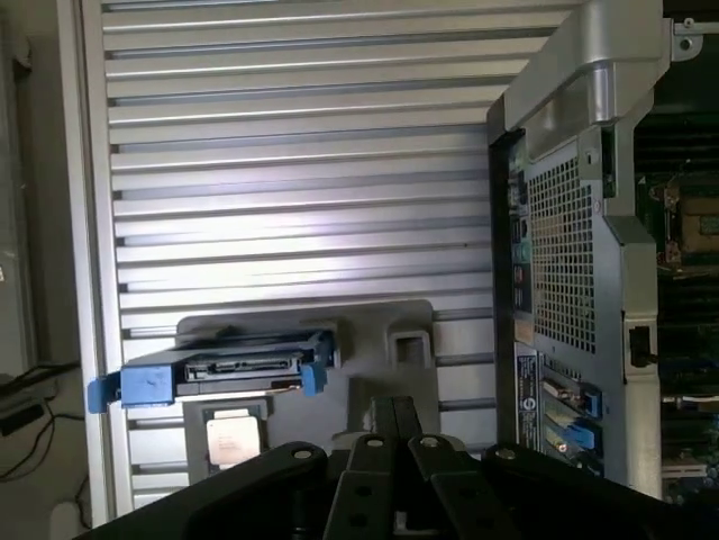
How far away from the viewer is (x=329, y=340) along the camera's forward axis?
1.074ft

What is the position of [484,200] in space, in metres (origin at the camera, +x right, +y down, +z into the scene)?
(0.107, -0.063, 0.375)

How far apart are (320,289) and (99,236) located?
7.74 inches

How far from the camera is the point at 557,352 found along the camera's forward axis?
0.932 ft

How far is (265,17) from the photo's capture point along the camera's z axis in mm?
374

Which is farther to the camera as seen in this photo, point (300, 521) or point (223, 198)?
point (223, 198)

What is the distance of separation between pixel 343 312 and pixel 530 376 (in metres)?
0.163

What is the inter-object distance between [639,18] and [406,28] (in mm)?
208

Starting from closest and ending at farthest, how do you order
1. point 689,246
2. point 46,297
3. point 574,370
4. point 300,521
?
point 300,521 → point 574,370 → point 689,246 → point 46,297

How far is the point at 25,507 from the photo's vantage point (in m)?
1.224

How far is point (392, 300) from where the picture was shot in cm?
38.0

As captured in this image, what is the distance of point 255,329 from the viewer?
0.376 metres

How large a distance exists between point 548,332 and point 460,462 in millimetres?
226

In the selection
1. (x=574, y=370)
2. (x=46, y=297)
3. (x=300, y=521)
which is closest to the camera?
(x=300, y=521)

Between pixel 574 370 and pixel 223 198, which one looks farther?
pixel 223 198

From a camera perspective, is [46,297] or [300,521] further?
[46,297]

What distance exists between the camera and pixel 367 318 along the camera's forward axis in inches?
14.93

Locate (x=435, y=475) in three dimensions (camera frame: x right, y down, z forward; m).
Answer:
(0.016, 0.041, 0.090)

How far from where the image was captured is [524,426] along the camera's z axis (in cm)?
35.9

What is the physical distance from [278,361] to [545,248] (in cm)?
19.2

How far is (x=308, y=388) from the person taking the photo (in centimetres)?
21.6

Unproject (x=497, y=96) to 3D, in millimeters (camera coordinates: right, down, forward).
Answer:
(117, -151, 372)

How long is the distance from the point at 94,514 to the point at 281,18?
0.457 metres
